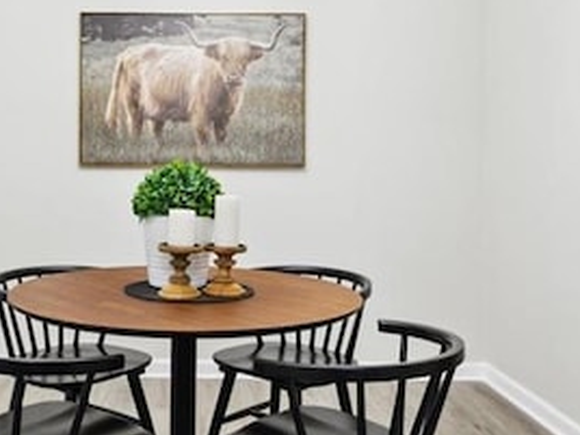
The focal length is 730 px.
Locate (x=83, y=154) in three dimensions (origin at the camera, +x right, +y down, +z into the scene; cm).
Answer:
(-113, -34, 387)

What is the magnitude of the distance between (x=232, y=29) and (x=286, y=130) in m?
0.63

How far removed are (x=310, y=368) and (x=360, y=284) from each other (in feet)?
4.03

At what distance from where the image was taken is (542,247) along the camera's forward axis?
12.0 ft

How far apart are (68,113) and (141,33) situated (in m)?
0.59

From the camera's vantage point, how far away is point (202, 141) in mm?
3958

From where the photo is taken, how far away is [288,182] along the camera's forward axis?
4.07 m

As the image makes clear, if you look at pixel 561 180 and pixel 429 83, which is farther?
pixel 429 83

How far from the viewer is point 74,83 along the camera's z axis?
384cm

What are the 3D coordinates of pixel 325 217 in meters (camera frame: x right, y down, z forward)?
(0.18, -0.01, 4.11)

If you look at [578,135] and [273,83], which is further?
[273,83]

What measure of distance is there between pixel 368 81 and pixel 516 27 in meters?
0.77

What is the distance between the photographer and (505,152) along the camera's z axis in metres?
3.98

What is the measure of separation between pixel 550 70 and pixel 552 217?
67 centimetres

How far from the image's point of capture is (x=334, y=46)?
4.05 meters

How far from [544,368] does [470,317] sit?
668mm

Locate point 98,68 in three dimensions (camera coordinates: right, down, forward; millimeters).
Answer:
(-1040, -811, 3841)

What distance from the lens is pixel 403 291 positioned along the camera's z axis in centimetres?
421

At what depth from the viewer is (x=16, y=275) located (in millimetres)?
2700

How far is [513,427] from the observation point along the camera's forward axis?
3.54 meters
